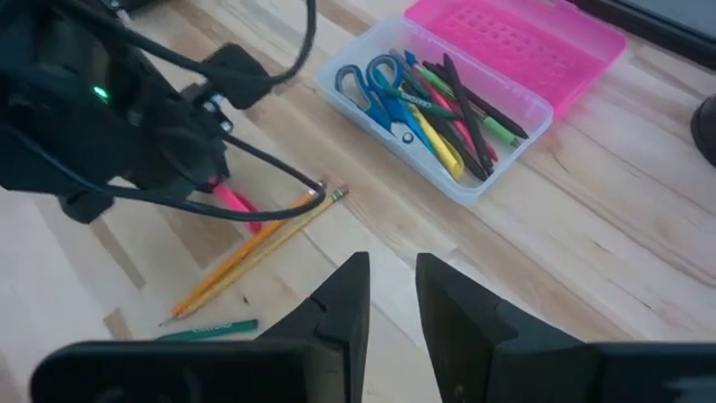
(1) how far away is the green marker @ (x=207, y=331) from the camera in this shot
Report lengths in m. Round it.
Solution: 0.30 meters
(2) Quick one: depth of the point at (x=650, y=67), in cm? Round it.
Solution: 41 centimeters
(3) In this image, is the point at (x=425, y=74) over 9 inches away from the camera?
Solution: yes
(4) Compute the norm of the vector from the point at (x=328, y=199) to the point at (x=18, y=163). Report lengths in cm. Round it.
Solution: 23 centimeters
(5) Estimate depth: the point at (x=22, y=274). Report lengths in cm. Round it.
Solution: 34 centimeters
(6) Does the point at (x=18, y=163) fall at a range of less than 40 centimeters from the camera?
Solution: yes
